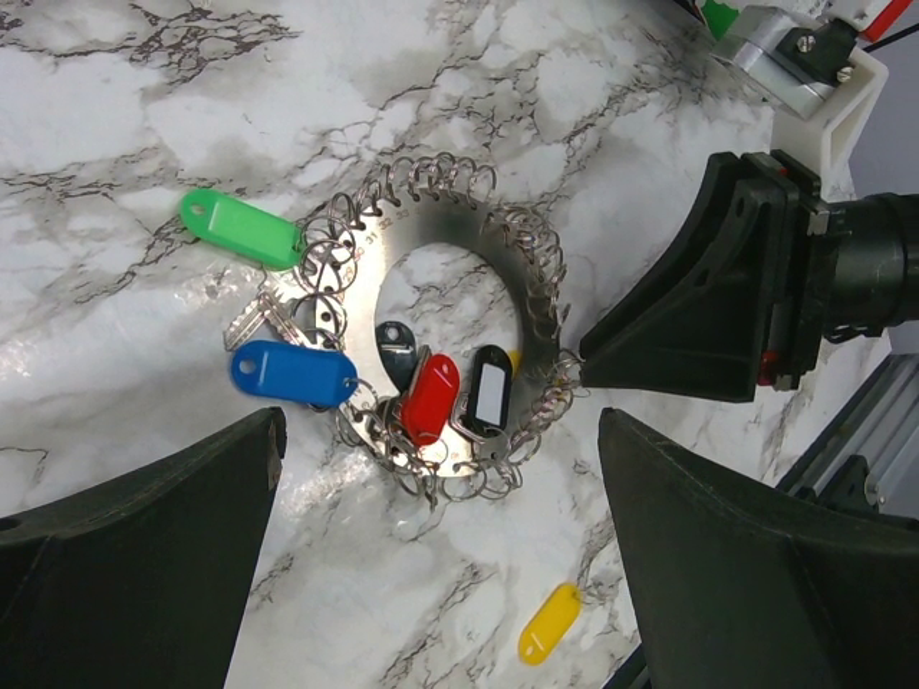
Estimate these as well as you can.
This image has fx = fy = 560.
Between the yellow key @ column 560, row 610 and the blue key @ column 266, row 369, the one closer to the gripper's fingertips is the blue key.
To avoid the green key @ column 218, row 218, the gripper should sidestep right.
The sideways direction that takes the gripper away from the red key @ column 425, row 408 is right.
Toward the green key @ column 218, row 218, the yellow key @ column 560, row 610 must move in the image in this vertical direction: up.
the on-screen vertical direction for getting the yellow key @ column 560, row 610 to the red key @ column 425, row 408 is up
